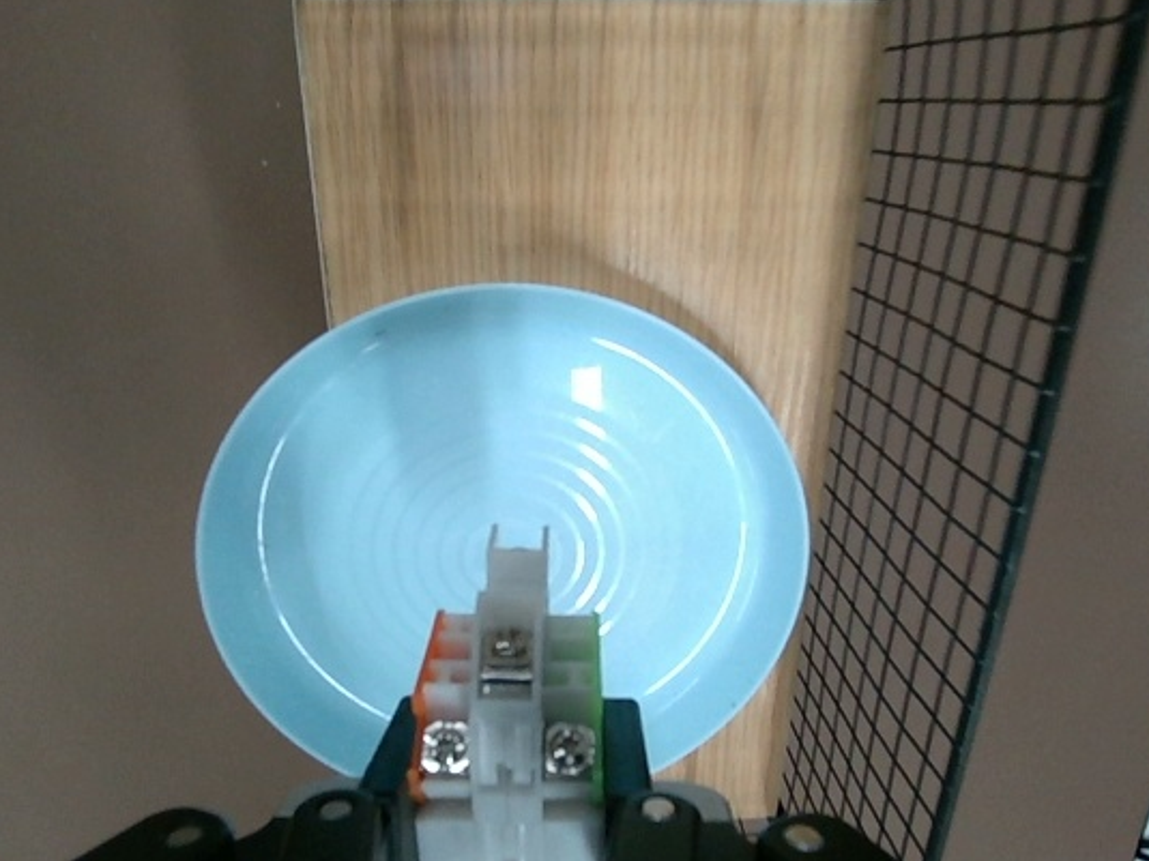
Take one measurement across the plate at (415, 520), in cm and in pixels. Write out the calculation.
True span ≈ 18.1 cm
Edge pixels: (195, 533), (808, 524)
Span in the image = √((808 - 195)² + (533 - 524)²) = 613 px
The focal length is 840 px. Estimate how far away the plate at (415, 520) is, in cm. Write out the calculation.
Distance from the camera = focal length × true span / span in the image = 840 × 18.1 / 613 = 24.8 cm
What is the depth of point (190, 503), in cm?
42.7
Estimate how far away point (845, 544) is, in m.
0.274
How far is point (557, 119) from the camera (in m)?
0.222
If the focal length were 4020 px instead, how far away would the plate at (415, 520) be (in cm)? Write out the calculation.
Distance from the camera = focal length × true span / span in the image = 4020 × 18.1 / 613 = 118.7 cm
